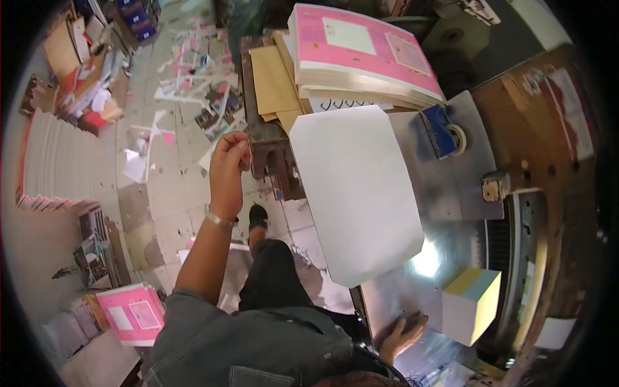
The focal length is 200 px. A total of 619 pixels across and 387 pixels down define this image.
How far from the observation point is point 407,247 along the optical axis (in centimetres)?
37.7

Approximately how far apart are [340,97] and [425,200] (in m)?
0.471

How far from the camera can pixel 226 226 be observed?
0.315 m

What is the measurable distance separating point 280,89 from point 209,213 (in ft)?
1.313

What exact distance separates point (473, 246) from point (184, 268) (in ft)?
3.311

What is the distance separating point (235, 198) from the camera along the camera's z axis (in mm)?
306

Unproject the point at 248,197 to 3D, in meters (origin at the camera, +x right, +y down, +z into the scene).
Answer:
(-0.319, 0.023, 1.125)

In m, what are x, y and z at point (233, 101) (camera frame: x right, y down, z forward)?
(-0.456, -0.596, 1.140)

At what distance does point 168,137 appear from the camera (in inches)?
39.47

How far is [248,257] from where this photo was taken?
3.545ft

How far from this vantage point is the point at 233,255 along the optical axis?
1069mm

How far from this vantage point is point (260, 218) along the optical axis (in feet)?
3.684

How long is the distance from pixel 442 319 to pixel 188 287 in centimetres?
70.7

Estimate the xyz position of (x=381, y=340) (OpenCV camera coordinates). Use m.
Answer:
(0.201, 0.380, 0.386)

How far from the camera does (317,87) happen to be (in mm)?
476

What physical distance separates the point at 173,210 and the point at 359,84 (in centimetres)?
114.4

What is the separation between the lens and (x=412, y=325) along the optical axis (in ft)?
1.270

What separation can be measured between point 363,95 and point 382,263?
45.9 cm
